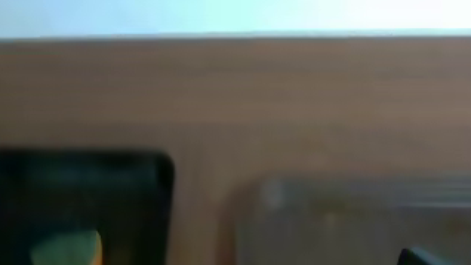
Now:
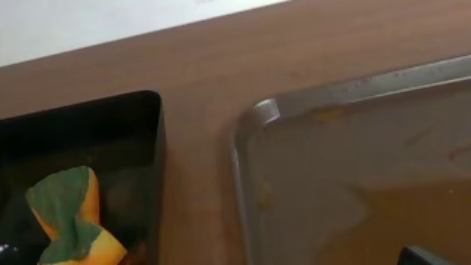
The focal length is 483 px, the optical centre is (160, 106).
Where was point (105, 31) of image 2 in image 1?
[114, 27]
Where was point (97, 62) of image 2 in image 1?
[102, 65]
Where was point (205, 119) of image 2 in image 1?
[211, 178]
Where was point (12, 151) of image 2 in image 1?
[12, 175]
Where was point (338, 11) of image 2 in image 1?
[356, 65]
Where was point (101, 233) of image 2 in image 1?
out of view
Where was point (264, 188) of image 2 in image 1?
out of view
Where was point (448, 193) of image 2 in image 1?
out of view
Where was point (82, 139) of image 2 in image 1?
[86, 178]
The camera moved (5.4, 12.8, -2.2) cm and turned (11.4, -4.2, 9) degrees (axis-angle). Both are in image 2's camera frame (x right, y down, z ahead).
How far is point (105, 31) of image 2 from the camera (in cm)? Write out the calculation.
In image 1: (114, 27)
Lens distortion: small
Without the rotation = (114, 27) rotated by (-11.4, 4.2, -9) degrees = (146, 129)
Disparity in y = 129 - 31 = 98 px
Pixels from centre = 129 - 106 = 23 px
Depth = (focal length * move down - pixels from centre * move ahead) / disparity = (483 * 12.8 - 23 * (-2.2)) / 98 = (6182.4 - (-50.6)) / 98 = 6233 / 98 = 63.6 cm
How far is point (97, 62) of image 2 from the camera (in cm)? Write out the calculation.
In image 1: (102, 65)
Lens distortion: small
Without the rotation = (102, 65) rotated by (-11.4, 4.2, -9) degrees = (139, 168)
Disparity in y = 168 - 62 = 106 px
Pixels from centre = 168 - 106 = 62 px
Depth = (focal length * move down - pixels from centre * move ahead) / disparity = (483 * 12.8 - 62 * (-2.2)) / 106 = (6182.4 - (-136.4)) / 106 = 6318.8 / 106 = 59.6 cm
